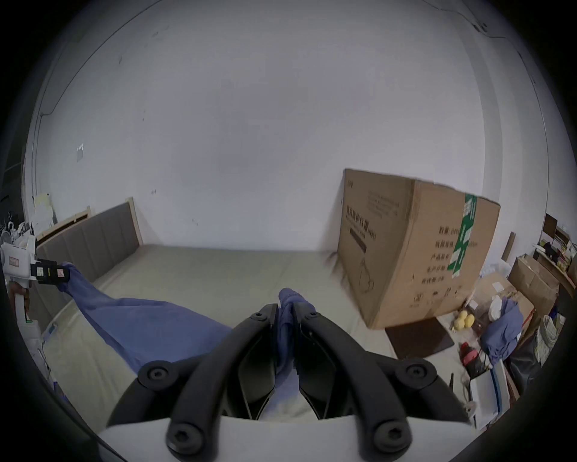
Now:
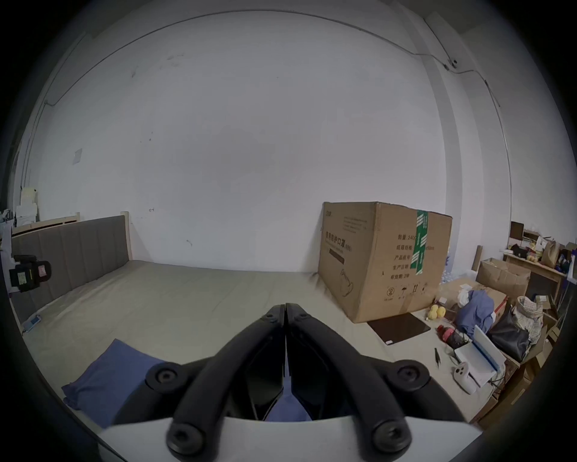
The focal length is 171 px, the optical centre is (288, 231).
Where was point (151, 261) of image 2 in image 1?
[161, 242]
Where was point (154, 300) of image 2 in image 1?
[154, 291]
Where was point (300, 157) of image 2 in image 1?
[315, 117]
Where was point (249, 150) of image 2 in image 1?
[252, 112]
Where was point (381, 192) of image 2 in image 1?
[414, 161]
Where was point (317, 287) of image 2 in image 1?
[334, 273]
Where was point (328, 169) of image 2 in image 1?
[351, 131]
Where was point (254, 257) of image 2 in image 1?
[264, 235]
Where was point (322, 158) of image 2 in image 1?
[343, 116]
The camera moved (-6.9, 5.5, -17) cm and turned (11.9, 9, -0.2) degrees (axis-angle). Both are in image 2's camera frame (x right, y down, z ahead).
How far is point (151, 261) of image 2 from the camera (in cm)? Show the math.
Same point in image 1: (161, 242)
Lens distortion: too large to triangulate
Estimated depth: about 104.9 cm
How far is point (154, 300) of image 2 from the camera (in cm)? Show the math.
Same point in image 1: (154, 291)
Lens distortion: too large to triangulate
Estimated depth: about 59.2 cm
